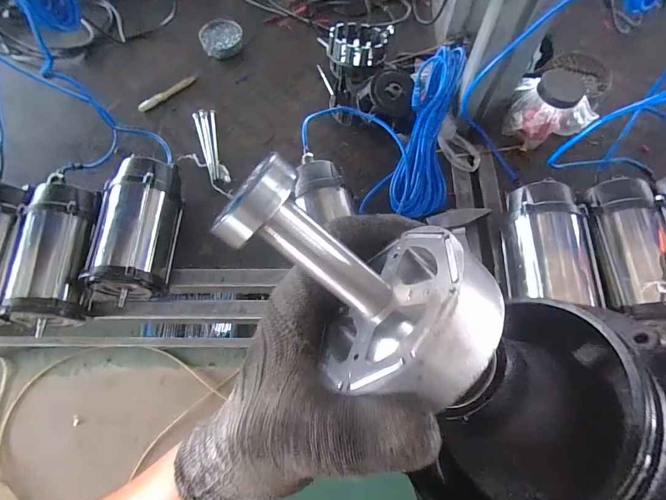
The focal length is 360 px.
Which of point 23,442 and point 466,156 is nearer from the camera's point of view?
point 466,156

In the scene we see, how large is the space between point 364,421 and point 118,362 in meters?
1.624

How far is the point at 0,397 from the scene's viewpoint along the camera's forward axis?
138.3cm

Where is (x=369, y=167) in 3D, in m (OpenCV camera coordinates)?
(0.080, -0.181, 0.813)

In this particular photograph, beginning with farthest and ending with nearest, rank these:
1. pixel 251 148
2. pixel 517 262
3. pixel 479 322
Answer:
pixel 251 148 → pixel 517 262 → pixel 479 322

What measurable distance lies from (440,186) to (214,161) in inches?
19.65

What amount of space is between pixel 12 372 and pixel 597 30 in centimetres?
227.1

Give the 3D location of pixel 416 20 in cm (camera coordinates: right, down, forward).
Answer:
(21.8, -59.9, 98.8)

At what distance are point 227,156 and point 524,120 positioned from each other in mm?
643

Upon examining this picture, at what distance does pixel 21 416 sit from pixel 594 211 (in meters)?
1.890

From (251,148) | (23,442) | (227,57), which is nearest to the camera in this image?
(251,148)

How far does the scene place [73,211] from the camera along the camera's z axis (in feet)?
2.182

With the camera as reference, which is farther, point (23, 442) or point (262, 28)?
point (23, 442)

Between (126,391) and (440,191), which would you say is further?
(126,391)

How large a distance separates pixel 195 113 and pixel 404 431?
93.0cm

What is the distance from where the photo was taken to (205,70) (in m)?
0.941

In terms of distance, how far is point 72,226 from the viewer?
0.663m

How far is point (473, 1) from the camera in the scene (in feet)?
2.617

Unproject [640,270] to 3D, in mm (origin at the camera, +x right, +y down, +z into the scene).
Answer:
(499, 34, 594)

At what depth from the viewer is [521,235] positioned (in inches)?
25.58

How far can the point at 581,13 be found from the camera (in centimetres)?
94.4

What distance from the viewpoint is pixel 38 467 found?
4.085 ft

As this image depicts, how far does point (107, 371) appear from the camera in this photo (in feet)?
4.595
